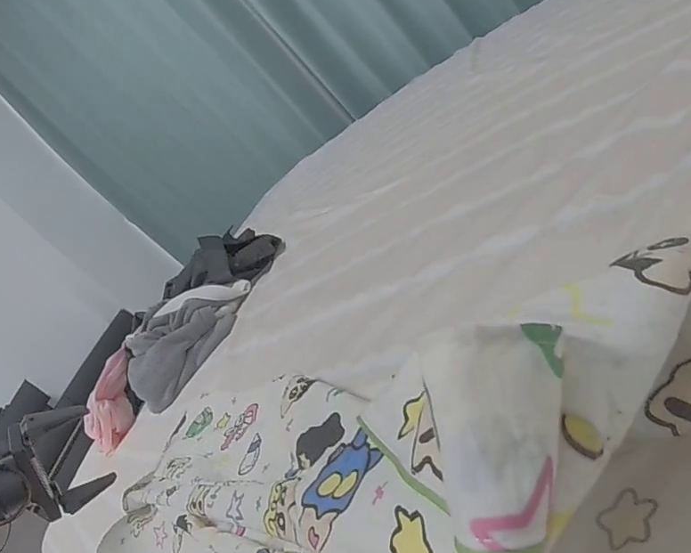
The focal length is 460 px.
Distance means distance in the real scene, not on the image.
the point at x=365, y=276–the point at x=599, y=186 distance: 238 millimeters
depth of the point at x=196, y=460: 424 millimeters
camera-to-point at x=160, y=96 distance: 2095 millimeters
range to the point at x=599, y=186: 260 millimeters
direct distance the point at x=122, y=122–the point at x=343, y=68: 1239 millimeters
